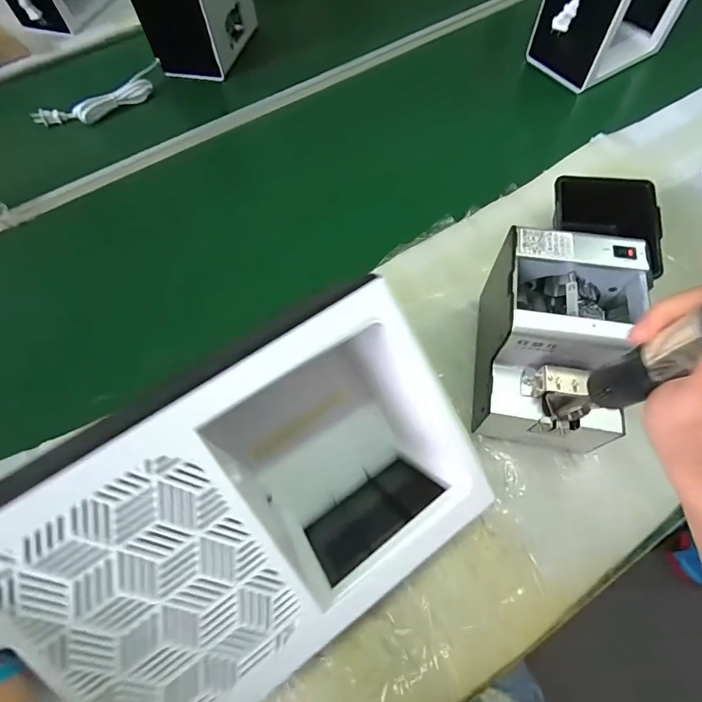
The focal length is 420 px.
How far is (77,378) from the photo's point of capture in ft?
2.819

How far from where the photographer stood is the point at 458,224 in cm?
60.2

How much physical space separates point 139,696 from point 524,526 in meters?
0.351

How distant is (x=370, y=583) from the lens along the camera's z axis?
0.311m

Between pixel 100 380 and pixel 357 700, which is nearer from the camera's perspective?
pixel 357 700

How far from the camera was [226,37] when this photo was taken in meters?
0.811

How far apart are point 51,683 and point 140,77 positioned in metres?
0.942

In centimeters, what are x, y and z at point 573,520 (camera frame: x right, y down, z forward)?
(22.6, 17.3, 43.3)

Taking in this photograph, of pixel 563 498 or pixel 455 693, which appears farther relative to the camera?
pixel 563 498

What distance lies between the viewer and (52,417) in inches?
30.92

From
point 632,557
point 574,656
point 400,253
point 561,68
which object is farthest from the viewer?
point 561,68

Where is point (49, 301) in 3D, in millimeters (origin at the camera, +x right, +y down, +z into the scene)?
(-588, -97, 829)

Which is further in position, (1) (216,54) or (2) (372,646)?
(1) (216,54)

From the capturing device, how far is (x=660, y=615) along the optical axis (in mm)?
610

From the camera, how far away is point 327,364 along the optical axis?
46.3 centimetres

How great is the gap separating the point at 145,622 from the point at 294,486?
0.175 metres

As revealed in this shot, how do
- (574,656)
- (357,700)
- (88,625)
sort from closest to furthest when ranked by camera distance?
(88,625)
(357,700)
(574,656)

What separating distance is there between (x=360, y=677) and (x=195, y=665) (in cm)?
18.2

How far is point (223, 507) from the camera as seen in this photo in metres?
0.269

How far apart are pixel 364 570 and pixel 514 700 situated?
29.3 centimetres

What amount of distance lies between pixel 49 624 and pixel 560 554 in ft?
1.382

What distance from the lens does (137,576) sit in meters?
0.254

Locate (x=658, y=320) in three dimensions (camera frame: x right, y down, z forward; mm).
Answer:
(181, -18, 251)
